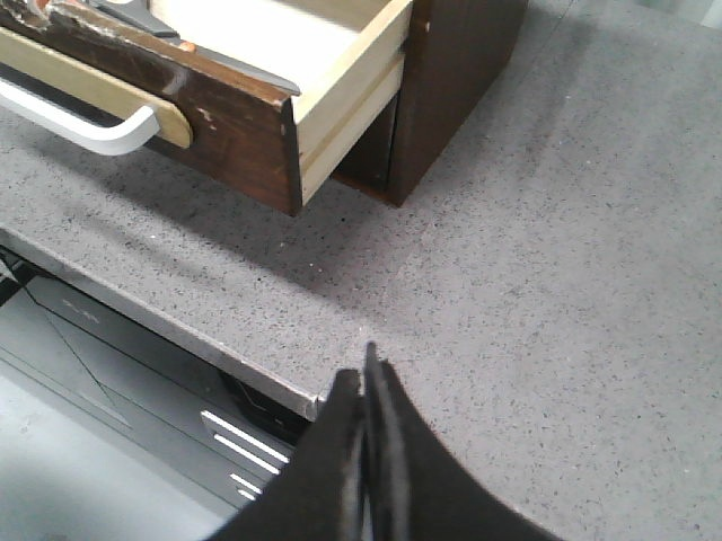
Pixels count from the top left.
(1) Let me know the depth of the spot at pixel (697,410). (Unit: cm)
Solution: The spot at pixel (697,410) sits about 36.4 cm away.
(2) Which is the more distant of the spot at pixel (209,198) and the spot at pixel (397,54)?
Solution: The spot at pixel (209,198) is further.
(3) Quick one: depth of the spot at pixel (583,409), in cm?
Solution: Around 36.0 cm.
